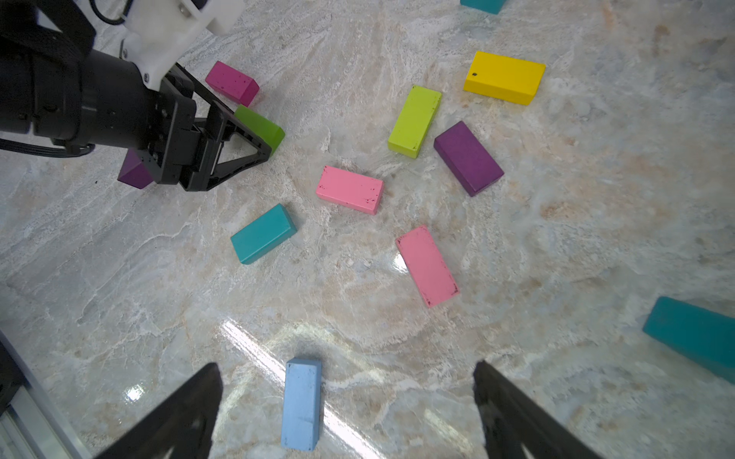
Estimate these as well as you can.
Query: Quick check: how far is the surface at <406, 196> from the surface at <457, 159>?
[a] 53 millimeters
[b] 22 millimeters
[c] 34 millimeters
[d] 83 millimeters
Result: [a]
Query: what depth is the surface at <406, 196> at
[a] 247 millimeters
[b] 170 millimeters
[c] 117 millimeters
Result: [a]
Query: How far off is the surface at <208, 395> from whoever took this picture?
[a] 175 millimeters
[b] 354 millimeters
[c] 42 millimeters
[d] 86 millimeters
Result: [d]
